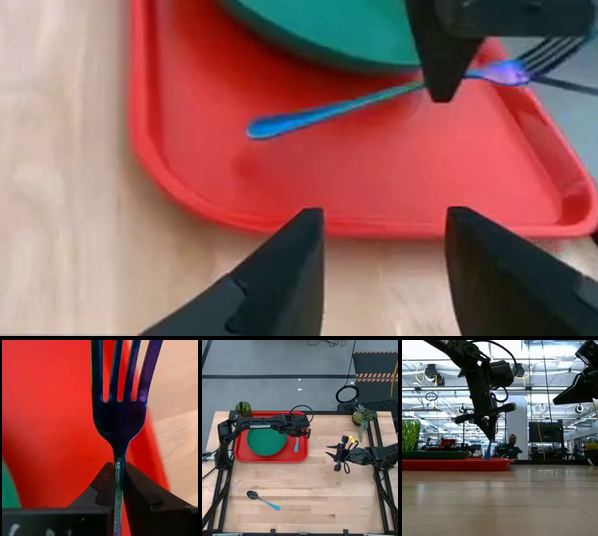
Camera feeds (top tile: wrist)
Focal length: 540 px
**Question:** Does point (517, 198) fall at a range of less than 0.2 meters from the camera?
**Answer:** Nope

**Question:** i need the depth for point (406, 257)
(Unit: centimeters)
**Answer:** It's 32.1 centimeters away.

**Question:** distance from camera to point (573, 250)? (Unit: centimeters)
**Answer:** Maybe 38.0 centimeters.

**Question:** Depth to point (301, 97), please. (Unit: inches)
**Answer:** About 15.0 inches.

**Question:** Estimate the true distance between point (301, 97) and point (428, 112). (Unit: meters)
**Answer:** Approximately 0.113 meters.

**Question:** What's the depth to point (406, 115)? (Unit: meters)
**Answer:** The depth is 0.413 meters.

